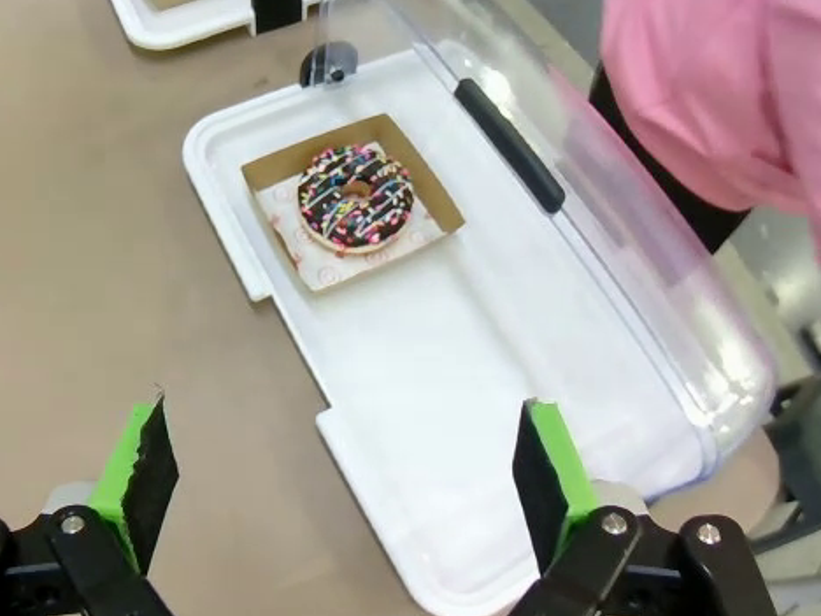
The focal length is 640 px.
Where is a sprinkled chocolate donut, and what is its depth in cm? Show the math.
Pixel: (355, 192)
Edges: (299, 200), (413, 200)
Span in the image = 413 − 299 = 114 px
Actual span ≈ 9.1 cm
Distance = focal length × actual span / span in the image = 640 × 9.1 / 114 = 51.1 cm
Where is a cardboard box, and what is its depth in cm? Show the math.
Pixel: (320, 267)
Edges: (275, 236), (424, 161)
Span in the image = √((424 − 275)² + (236 − 161)²) = 167 px
Actual span ≈ 13.9 cm
Distance = focal length × actual span / span in the image = 640 × 13.9 / 167 = 53.3 cm
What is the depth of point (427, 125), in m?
0.58
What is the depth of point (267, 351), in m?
0.48
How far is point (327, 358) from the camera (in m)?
0.47
